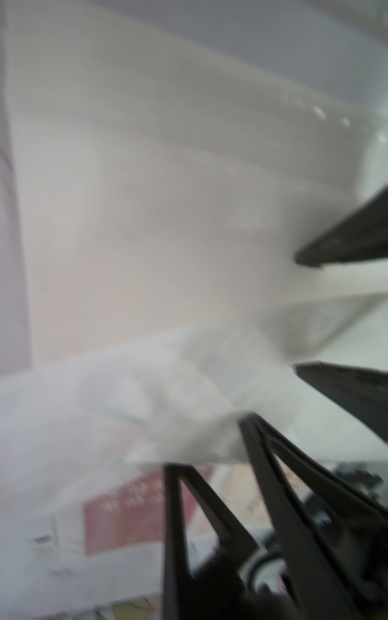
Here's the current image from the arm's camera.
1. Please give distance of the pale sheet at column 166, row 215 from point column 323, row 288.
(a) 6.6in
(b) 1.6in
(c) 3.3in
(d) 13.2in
c
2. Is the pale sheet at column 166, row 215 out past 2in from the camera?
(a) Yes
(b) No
a
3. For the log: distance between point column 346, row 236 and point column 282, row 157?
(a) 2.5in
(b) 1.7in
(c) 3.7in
b
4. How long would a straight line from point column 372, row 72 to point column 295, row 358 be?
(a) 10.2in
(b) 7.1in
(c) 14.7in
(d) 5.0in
d
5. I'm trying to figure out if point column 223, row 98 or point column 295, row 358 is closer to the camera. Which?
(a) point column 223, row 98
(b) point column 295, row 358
a
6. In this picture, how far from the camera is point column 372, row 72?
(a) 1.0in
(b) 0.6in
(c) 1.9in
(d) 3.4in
d
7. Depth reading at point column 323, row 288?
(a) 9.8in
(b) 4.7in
b
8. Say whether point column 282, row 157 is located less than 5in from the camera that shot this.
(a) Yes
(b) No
a
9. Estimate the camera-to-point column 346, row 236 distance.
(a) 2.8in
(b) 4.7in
a
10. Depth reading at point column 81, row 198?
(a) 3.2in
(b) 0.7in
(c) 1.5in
a
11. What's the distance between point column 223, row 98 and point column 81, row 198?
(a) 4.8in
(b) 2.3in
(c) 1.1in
b
